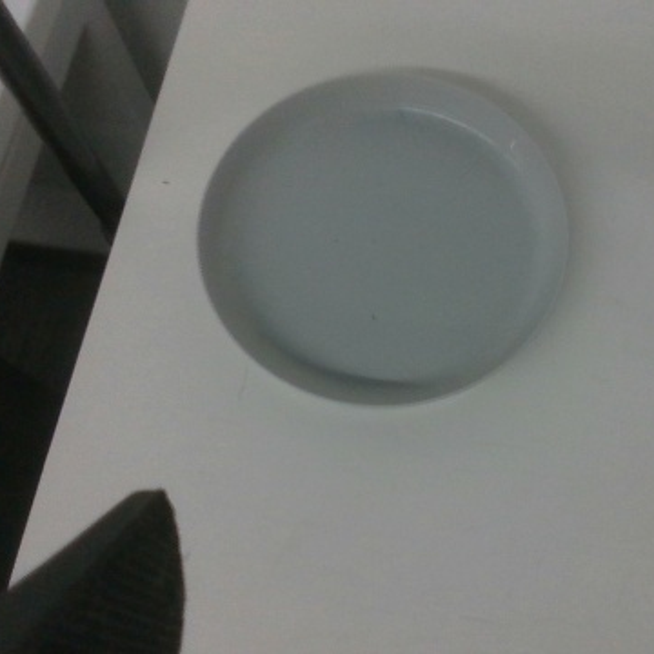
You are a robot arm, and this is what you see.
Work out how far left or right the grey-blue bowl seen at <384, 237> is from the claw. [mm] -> Best guess: 18 millimetres left.
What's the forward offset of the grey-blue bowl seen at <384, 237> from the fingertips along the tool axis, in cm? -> Roughly 30.8 centimetres.
